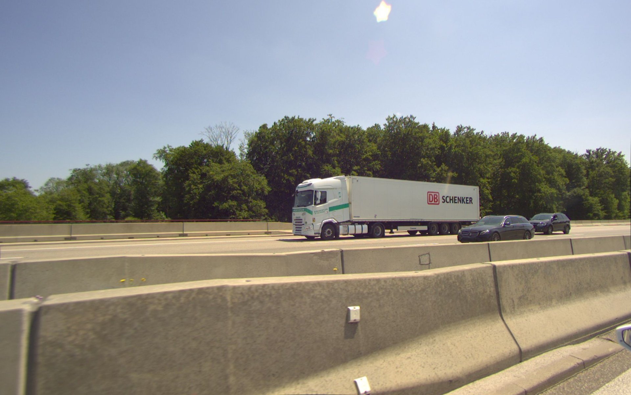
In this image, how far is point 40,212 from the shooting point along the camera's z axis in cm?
4411

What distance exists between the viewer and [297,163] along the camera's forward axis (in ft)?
207

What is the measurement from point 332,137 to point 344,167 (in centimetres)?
870

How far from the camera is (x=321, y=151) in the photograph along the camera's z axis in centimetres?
6174

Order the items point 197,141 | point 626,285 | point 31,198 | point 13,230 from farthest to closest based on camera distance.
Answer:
point 197,141, point 31,198, point 13,230, point 626,285

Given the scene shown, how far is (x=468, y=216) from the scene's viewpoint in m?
27.3

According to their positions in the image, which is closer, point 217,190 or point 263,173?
point 217,190

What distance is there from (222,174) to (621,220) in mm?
73788

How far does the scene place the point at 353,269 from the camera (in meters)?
4.69

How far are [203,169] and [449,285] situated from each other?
49.7m

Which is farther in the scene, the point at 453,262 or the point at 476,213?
the point at 476,213

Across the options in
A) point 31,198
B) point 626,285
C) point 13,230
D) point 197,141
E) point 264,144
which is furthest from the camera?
point 264,144

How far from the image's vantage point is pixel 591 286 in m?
4.32

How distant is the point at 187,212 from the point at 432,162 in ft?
168

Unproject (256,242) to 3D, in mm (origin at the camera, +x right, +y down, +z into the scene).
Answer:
(-3506, 2322, 18332)

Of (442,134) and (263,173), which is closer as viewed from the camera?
(263,173)

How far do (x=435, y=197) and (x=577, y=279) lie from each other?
71.9ft

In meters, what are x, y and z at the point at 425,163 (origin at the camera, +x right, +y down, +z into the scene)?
(22.30, -7.29, 67.03)

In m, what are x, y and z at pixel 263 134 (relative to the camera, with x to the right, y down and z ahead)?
(-10.49, -12.00, 62.02)

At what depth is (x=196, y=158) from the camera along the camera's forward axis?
5711cm

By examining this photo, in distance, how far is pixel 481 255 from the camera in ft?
20.7

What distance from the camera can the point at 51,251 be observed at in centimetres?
1355

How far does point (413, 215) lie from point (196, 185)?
35950 mm
